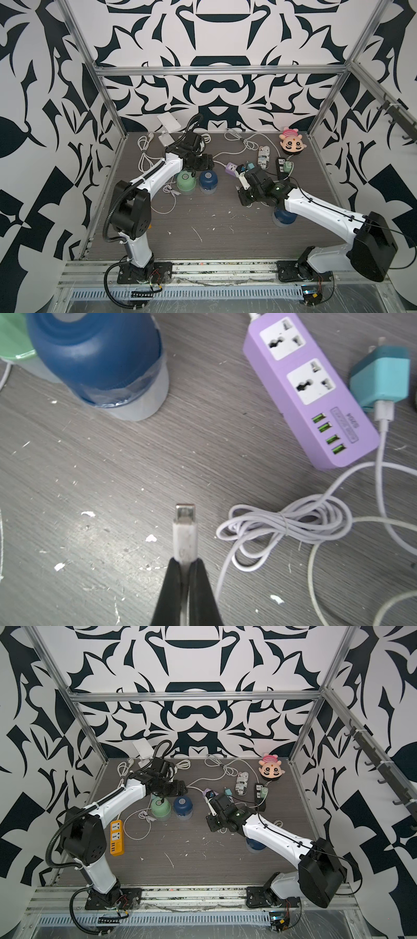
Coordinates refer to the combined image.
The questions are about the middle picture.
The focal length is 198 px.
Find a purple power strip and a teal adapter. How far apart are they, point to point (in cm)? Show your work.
Purple power strip: at (309, 383), depth ≈ 18.6 cm
Teal adapter: at (379, 377), depth ≈ 16.9 cm
Gap in the image plane ≈ 5.0 cm
Depth gap = 18.6 − 16.9 = 1.7 cm
Total distance = √(gap in the image plane² + depth gap²) = √(5.0² + 1.7²) = 5.3 cm
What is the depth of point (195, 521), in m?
0.083
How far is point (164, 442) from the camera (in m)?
0.223
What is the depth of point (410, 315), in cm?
21.6
